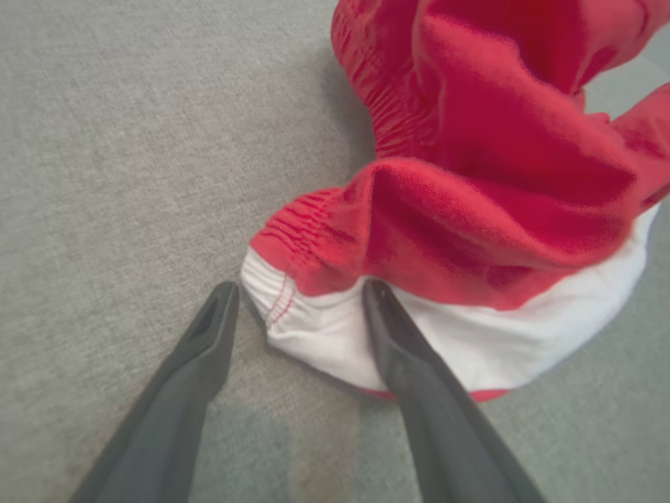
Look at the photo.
the garment at pixel (489, 210) distance to camera (centimetres):
7.7
measured distance the spot at (56, 441) to the spot at (447, 79) (centimetres):
11.9
the spot at (447, 79) observed depth (centimetres):
8.0
farther from viewpoint the spot at (222, 33) vs the spot at (56, 441):
spot at (222, 33)
the spot at (513, 399) depth from viewpoint (centimetres):
12.2
closer to viewer the spot at (303, 49) vs the spot at (131, 175):
spot at (131, 175)
